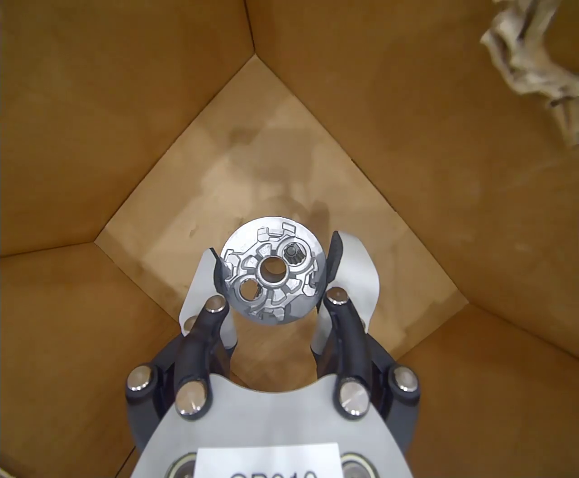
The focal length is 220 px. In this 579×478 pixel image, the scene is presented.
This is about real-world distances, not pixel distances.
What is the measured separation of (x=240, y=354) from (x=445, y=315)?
193 mm

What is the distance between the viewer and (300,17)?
9.5 centimetres

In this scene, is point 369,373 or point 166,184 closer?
point 369,373

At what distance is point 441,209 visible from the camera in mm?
124

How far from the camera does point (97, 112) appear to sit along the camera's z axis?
10.7cm

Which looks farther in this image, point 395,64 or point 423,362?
point 423,362

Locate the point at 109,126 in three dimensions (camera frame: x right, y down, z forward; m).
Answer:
(-0.098, -0.067, 0.119)

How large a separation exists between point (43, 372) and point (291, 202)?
0.185m

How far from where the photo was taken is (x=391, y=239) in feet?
0.605

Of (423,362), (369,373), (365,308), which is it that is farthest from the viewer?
(423,362)

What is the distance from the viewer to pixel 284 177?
18.1 centimetres

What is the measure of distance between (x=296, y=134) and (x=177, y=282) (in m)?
0.165

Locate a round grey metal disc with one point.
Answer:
(271, 271)

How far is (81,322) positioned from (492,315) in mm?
308

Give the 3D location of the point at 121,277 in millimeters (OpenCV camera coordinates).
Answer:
(-144, 31, 195)

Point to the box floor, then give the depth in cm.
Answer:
[271,149], 17.7 cm

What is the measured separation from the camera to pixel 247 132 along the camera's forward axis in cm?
17.6

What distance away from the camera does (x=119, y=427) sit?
0.120 metres

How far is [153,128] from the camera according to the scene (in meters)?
0.147
